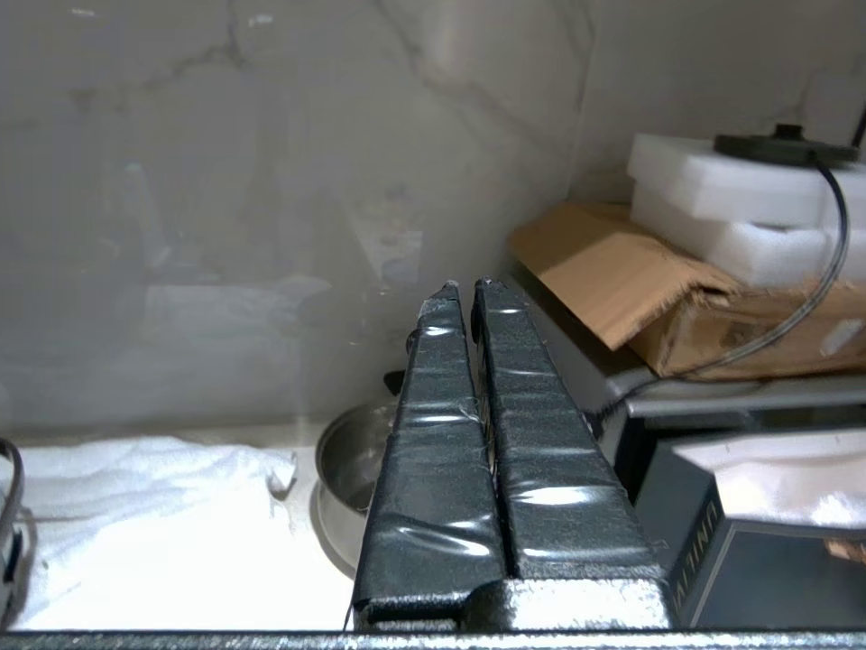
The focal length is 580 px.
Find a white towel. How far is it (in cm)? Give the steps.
Pixel: (152, 511)
Opposite edges: (34, 533), (290, 533)
Apparent size = 290 - 34 = 256 px
True size ≈ 28.3 cm
Depth = focal length * true size / apparent size = 580 * 28.3 / 256 = 64.1 cm
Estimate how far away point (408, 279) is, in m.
0.796
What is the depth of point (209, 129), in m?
0.655
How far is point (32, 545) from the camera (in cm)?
64.1
